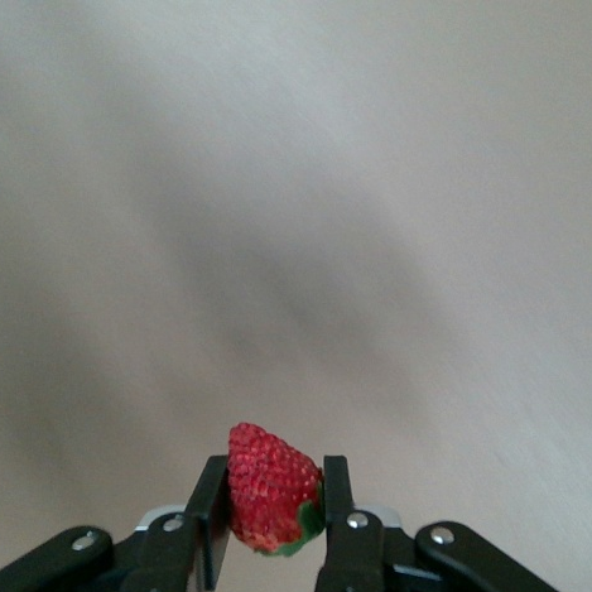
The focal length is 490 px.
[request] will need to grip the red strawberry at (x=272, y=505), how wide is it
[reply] About 1.1 inches across.
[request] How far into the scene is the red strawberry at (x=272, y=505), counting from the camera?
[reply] Roughly 5.2 inches from the viewpoint.
